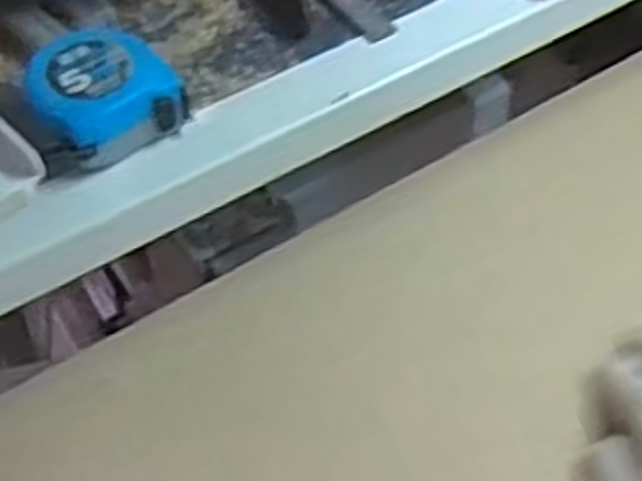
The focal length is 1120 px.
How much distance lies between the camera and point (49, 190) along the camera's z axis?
21.82 inches

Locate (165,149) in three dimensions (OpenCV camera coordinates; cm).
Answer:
(-7.8, -4.7, 56.7)

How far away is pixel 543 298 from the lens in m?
0.657

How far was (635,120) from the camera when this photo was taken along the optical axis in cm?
71.6

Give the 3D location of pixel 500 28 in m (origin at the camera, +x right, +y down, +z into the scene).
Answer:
(0.103, -0.122, 0.634)

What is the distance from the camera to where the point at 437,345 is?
0.630 meters

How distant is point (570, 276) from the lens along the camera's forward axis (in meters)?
0.664

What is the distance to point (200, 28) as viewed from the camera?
0.626m

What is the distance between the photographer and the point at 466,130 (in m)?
1.136

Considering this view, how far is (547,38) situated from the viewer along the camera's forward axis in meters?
0.648

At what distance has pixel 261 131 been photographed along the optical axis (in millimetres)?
581
